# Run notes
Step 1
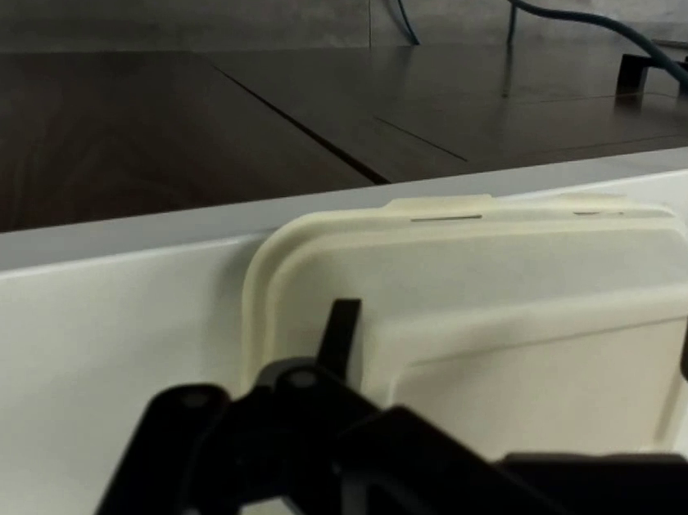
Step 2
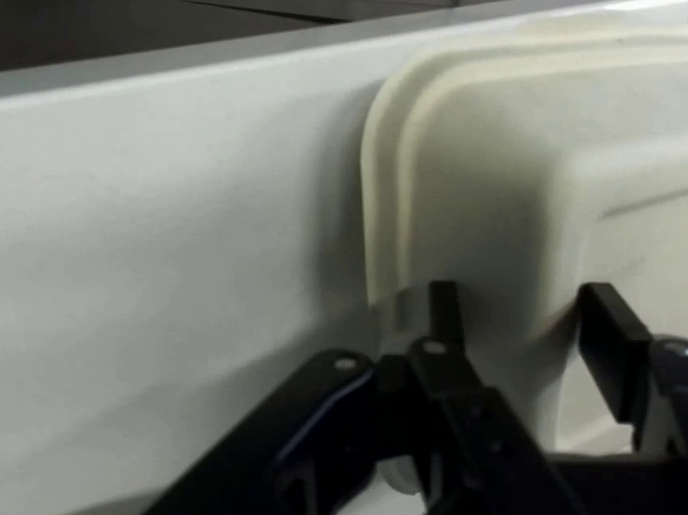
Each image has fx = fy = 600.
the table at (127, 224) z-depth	0.16 meters
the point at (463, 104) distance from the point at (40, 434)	0.14 meters
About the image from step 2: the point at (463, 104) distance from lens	0.16 meters
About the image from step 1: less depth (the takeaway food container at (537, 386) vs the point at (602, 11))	the takeaway food container at (537, 386)
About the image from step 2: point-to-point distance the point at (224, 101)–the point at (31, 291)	0.07 meters
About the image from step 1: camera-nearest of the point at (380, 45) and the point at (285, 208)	the point at (285, 208)
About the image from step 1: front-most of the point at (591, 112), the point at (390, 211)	the point at (390, 211)
